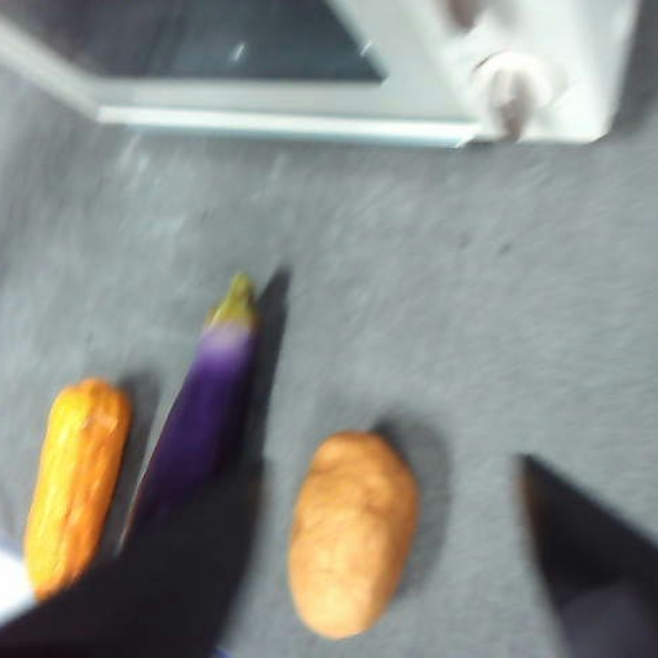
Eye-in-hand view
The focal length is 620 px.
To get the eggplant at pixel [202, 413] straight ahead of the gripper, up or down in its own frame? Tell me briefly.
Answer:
Move down.
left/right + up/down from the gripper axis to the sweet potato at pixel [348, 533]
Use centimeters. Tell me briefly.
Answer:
You'd move 2 cm to the left and 11 cm down.
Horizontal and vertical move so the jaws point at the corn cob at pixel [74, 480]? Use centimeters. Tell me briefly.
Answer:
I'd say 19 cm to the left and 15 cm down.
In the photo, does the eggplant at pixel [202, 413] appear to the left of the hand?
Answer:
yes
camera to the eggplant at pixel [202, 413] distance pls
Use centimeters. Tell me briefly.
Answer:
Roughly 35 cm from the viewpoint.
